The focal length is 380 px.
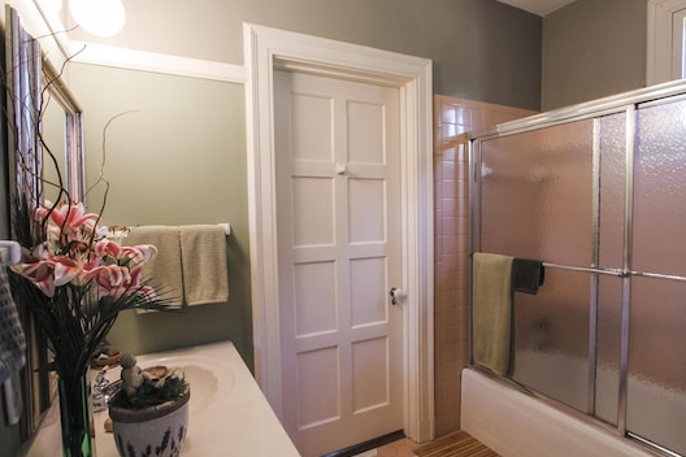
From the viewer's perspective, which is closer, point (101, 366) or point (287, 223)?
point (101, 366)

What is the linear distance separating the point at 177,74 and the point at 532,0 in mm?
2056

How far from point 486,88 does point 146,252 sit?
6.83 ft

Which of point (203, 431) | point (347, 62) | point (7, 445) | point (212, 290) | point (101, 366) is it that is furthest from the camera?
point (347, 62)

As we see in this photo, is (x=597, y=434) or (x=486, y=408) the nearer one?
(x=597, y=434)

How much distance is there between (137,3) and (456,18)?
5.19 feet

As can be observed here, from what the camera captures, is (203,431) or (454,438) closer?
(203,431)

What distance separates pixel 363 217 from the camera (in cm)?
198

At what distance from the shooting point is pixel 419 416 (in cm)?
205

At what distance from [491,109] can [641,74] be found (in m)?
0.75

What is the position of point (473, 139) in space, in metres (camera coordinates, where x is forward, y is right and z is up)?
(2.12, 0.74, 0.51)

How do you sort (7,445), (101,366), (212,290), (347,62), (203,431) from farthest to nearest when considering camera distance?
(347,62)
(212,290)
(101,366)
(203,431)
(7,445)

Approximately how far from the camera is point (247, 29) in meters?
1.61

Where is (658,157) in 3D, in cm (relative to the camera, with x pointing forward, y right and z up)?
(145, 125, 28)

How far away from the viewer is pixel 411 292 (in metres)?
2.03

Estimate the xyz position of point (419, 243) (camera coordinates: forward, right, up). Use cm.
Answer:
(199, 41, -8)

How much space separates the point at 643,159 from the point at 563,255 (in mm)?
554

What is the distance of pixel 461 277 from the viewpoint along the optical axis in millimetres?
2148

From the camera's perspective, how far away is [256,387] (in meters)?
1.15

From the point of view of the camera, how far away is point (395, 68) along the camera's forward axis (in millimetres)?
1914

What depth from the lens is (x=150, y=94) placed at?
148 centimetres

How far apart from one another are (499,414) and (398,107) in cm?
172

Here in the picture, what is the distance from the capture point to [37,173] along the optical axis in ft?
3.03
